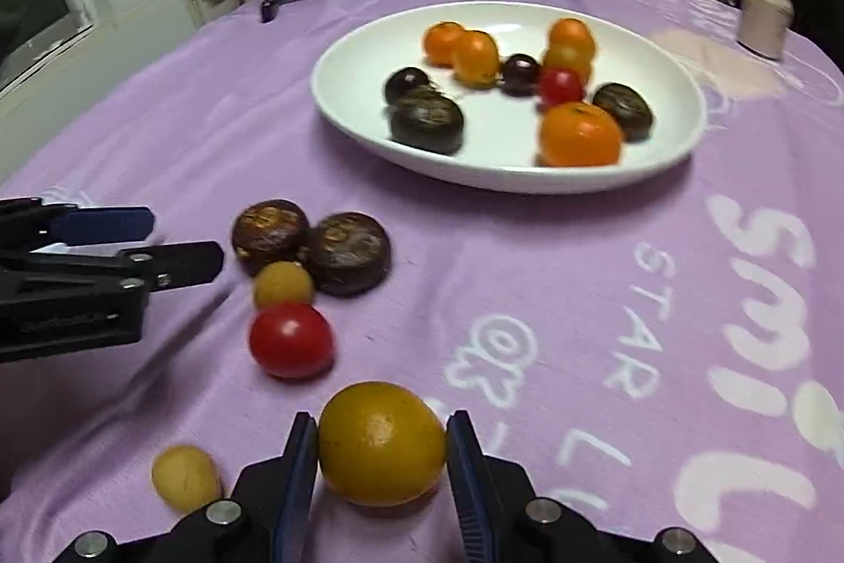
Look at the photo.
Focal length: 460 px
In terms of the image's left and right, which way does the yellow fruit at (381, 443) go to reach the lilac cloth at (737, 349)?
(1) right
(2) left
(1) right
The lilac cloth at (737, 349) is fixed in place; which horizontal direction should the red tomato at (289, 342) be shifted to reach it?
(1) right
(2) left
(1) right
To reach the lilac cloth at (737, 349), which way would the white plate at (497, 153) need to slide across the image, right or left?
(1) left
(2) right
(2) right
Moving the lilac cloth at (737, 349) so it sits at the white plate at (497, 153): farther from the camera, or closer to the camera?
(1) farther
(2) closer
(1) farther
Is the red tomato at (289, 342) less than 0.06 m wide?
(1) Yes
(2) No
(1) Yes
